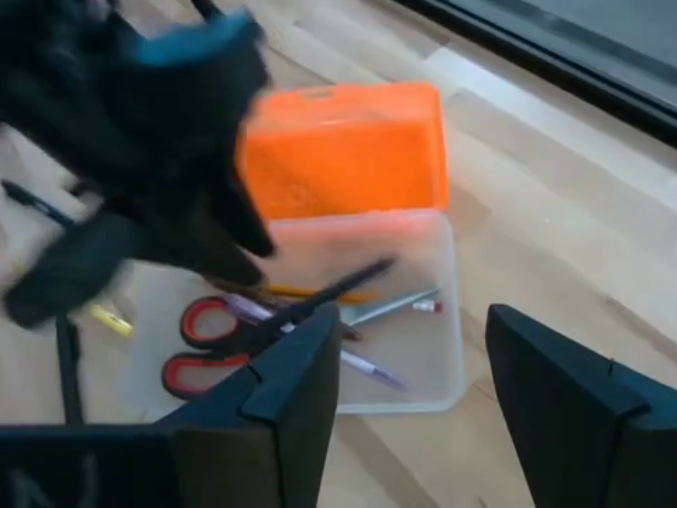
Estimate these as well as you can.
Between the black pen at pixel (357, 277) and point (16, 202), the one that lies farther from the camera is point (16, 202).
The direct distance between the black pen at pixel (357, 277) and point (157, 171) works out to 6.8 inches.
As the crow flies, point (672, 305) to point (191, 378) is 12.9 inches.
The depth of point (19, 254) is 16.4 inches.
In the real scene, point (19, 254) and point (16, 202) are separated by 2.5 inches, point to point.
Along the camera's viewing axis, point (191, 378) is 12.7 inches out.
